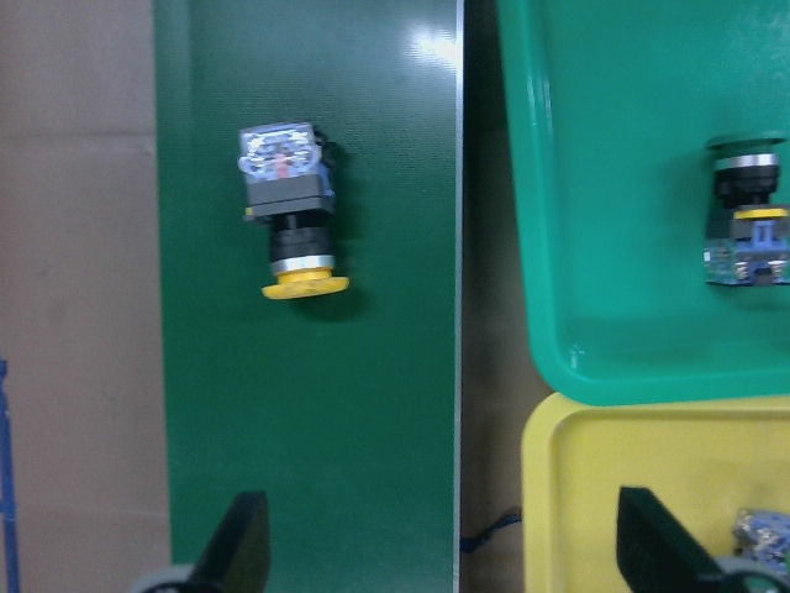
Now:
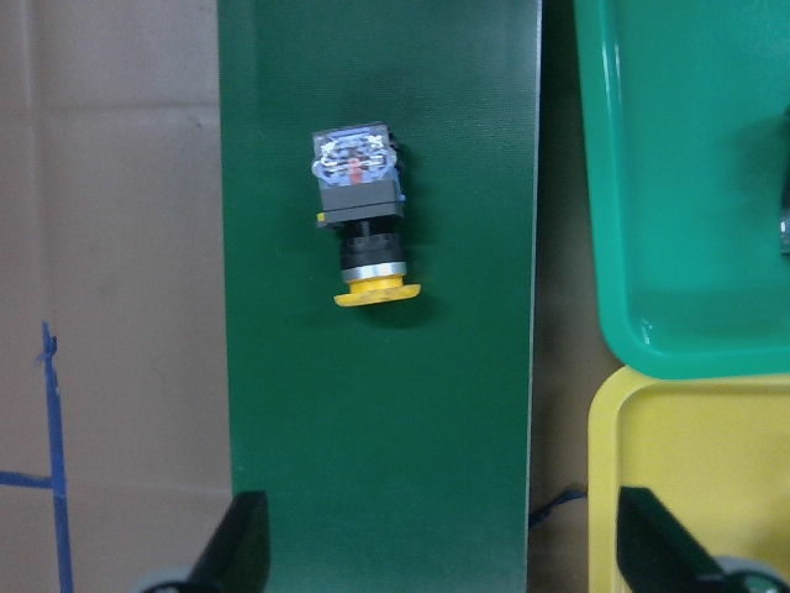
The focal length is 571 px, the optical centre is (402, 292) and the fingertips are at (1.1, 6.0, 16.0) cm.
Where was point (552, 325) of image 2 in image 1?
[487, 349]
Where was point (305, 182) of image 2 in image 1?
[235, 180]
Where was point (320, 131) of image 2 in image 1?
[247, 128]
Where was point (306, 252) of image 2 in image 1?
[237, 247]
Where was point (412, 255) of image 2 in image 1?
[342, 250]
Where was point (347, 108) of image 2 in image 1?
[275, 110]
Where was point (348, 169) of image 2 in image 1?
[275, 164]
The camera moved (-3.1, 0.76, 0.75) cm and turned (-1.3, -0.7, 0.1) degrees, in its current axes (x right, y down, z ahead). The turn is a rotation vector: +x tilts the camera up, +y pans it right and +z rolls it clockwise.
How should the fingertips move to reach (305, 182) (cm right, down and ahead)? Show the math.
Same point in image 1: (235, 180)
Lens distortion: small
With the camera's turn undone = (235, 180) rotated by (1.3, 0.7, -0.1) degrees = (242, 167)
Parallax in x = 242 - 305 = -63 px
Pixels from centre = 242 - 402 = -160 px
Depth = (focal length * move right - pixels from centre * move ahead) / parallax = (571 * (-3.1) - (-160) * 0.75) / (-63) = (-1770.1 - (-120)) / (-63) = -1650.1 / (-63) = 26.2 cm
Right of the camera = (x - centre x) * depth / focal length = (305 - 402) * 26.2 / 571 = -4.5 cm
Down from the camera = (y - centre y) * depth / focal length = (182 - 292) * 26.2 / 571 = -5.0 cm
Offset = (right, down, depth) - fingertips = (-4.5, -5.0, 26.2) - (1.1, 6.0, 16.0) = (-5.6, -11.0, 10.2) cm
Between the fingers? no
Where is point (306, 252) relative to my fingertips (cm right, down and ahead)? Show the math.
Same point in image 1: (237, 247)
Lens distortion: small
With the camera's turn undone = (237, 247) rotated by (1.3, 0.7, -0.1) degrees = (244, 234)
Parallax in x = 244 - 306 = -62 px
Pixels from centre = 244 - 402 = -158 px
Depth = (focal length * move right - pixels from centre * move ahead) / parallax = (571 * (-3.1) - (-158) * 0.75) / (-62) = (-1770.1 - (-118.5)) / (-62) = -1651.6 / (-62) = 26.6 cm
Right of the camera = (x - centre x) * depth / focal length = (306 - 402) * 26.6 / 571 = -4.5 cm
Down from the camera = (y - centre y) * depth / focal length = (252 - 292) * 26.6 / 571 = -1.9 cm
Offset = (right, down, depth) - fingertips = (-4.5, -1.9, 26.6) - (1.1, 6.0, 16.0) = (-5.6, -7.9, 10.6) cm
Between the fingers? no
